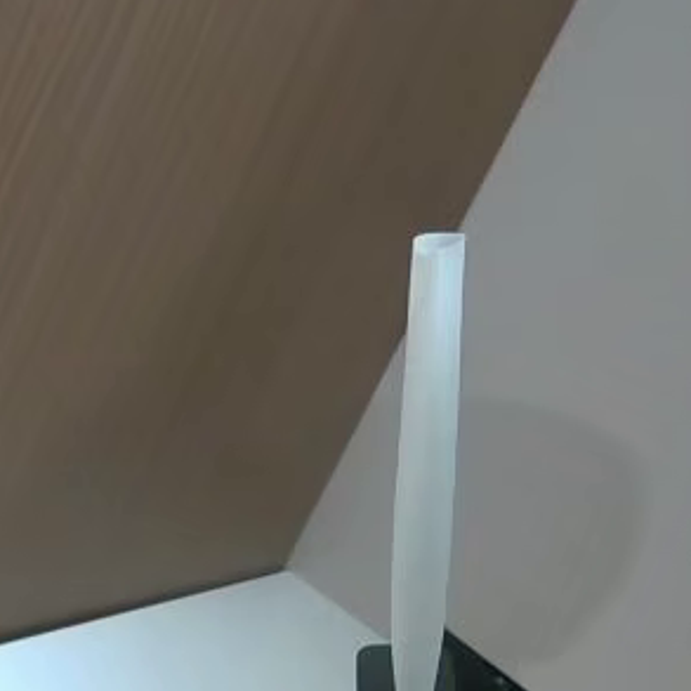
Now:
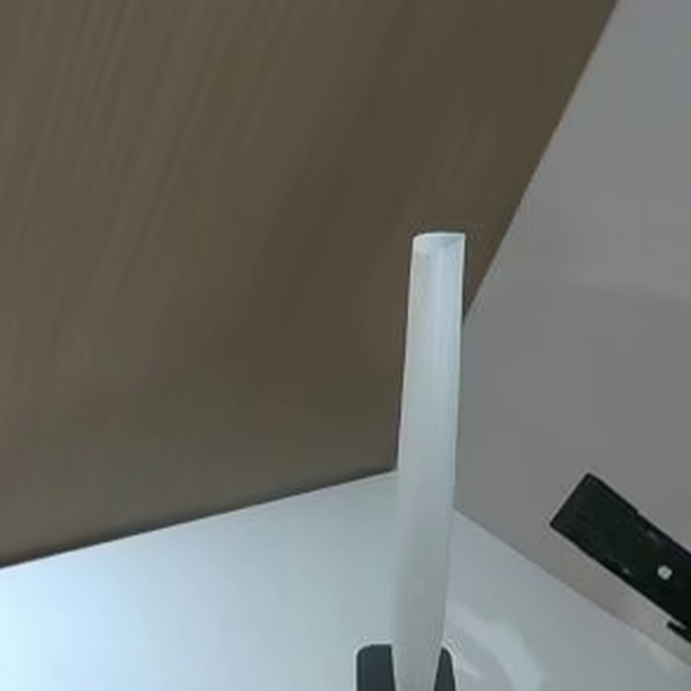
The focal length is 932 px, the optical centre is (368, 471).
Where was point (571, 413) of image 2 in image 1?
[463, 518]
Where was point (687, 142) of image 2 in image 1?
[571, 268]
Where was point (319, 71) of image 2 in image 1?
[220, 197]
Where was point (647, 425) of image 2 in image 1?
[534, 532]
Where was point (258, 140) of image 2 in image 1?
[157, 258]
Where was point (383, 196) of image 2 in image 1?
[281, 310]
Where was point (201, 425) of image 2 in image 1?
[93, 527]
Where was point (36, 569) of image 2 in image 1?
out of view
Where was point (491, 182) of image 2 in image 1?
[388, 297]
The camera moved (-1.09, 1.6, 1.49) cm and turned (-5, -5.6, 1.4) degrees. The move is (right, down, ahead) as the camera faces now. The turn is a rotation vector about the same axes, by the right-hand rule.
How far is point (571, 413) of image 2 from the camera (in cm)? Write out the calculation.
Same point in image 1: (463, 518)
Lens distortion: small
Without the rotation = (463, 518) rotated by (5, 5.6, -1.4) degrees = (556, 433)
Parallax in y = 433 - 413 = 20 px
Pixels from centre = 433 - 471 = -38 px
Depth = (focal length · move down - pixels from centre · move ahead) / parallax = (932 · 1.6 - (-38) · 1.49) / 20 = (1491.2 - (-56.62)) / 20 = 1547.82 / 20 = 77.4 cm
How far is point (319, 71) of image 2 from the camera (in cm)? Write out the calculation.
Same point in image 1: (220, 197)
Lens distortion: small
Without the rotation = (220, 197) rotated by (5, 5.6, -1.4) degrees = (302, 112)
Parallax in y = 112 - 71 = 41 px
Pixels from centre = 112 - 471 = -359 px
Depth = (focal length · move down - pixels from centre · move ahead) / parallax = (932 · 1.6 - (-359) · 1.49) / 41 = (1491.2 - (-534.91)) / 41 = 2026.11 / 41 = 49.4 cm
